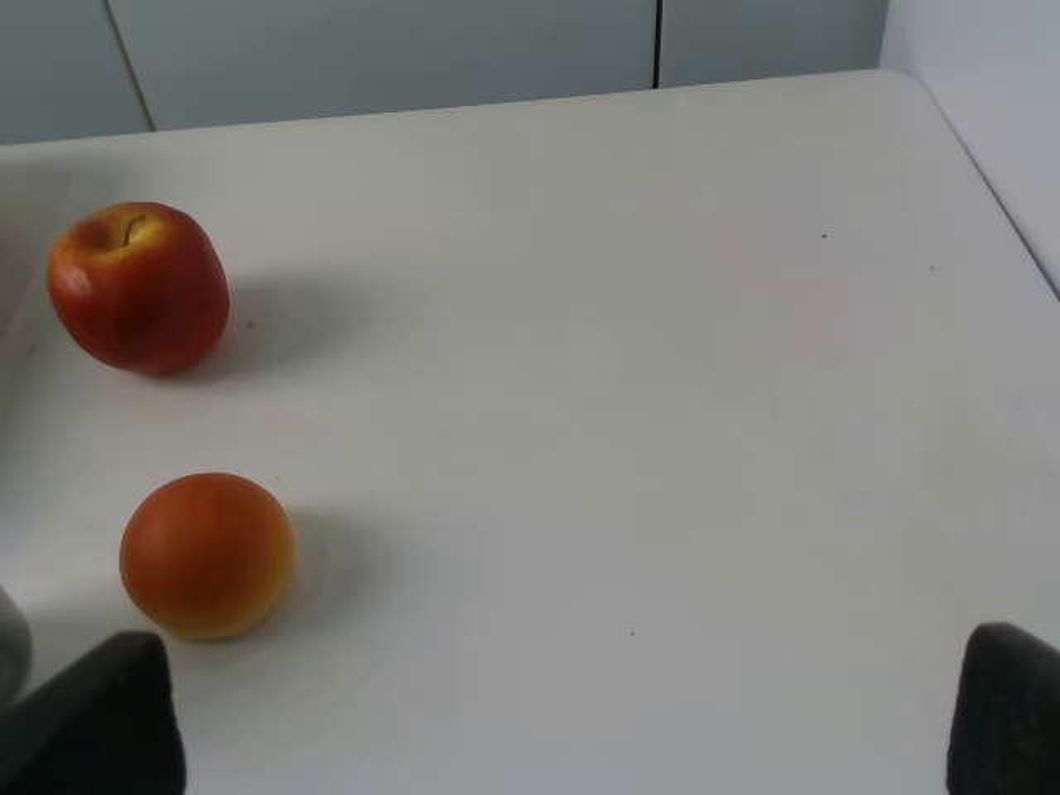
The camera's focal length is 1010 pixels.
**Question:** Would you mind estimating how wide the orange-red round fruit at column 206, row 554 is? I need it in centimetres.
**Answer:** 6.6 cm

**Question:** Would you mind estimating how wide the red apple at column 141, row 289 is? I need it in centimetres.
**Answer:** 7.9 cm

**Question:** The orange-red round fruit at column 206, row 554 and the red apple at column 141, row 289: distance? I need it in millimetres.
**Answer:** 153 mm

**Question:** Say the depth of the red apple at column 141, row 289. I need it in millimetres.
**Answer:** 477 mm

